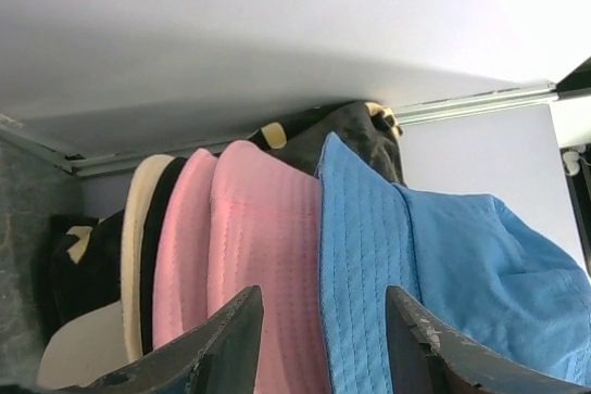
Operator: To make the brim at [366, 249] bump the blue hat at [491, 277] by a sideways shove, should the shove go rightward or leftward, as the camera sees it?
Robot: Rightward
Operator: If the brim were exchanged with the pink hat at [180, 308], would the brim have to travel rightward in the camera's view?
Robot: No
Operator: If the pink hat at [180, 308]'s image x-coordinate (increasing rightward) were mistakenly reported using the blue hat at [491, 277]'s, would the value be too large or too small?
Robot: Too large
